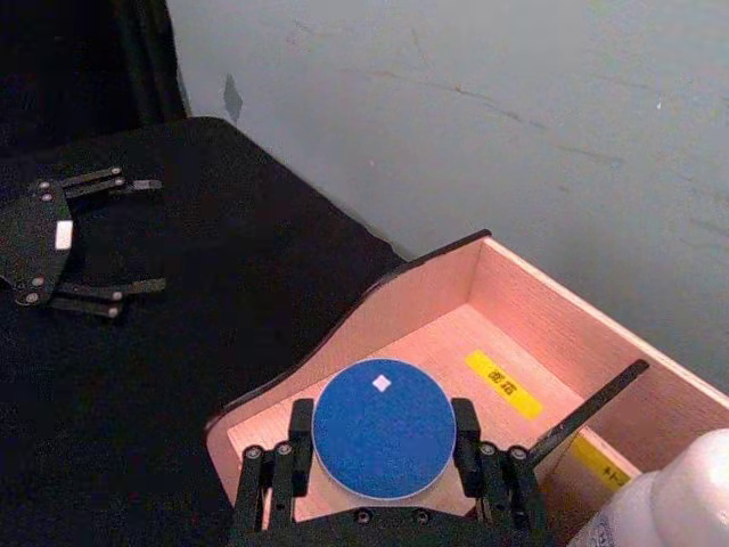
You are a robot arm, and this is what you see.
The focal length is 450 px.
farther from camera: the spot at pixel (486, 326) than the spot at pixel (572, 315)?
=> Yes
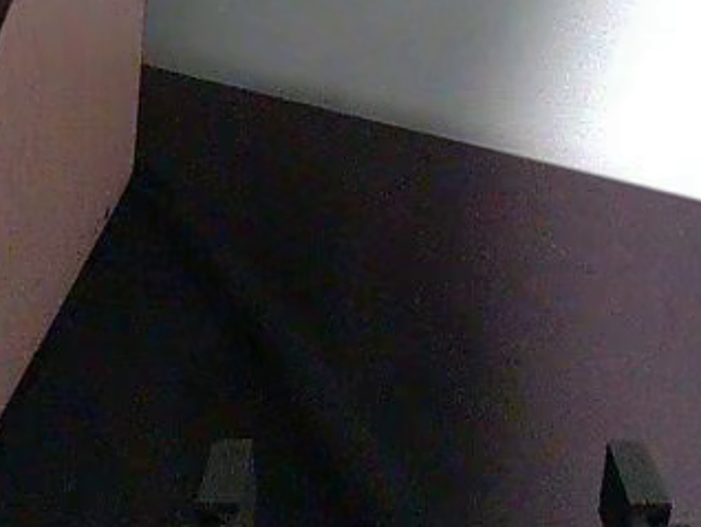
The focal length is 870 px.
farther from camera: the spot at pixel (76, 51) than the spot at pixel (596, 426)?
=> No
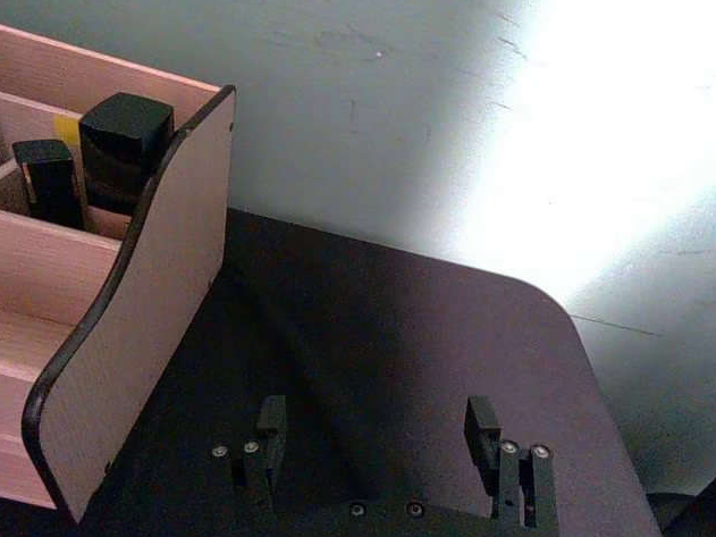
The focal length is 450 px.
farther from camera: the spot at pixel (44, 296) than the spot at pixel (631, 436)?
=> No
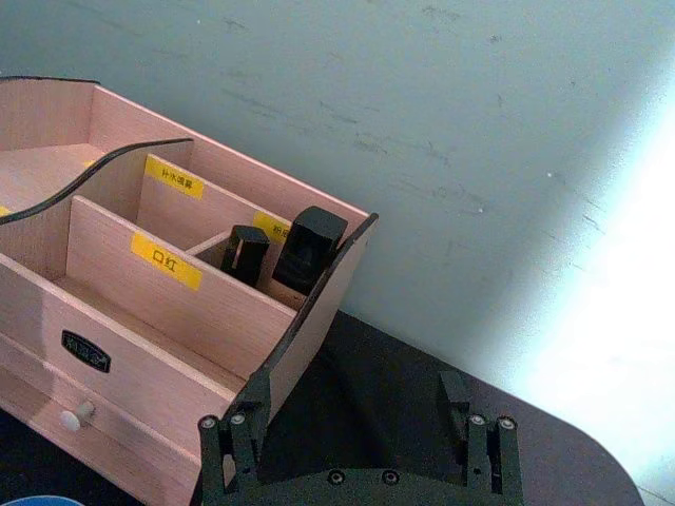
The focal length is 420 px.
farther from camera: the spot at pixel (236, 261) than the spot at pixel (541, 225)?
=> No
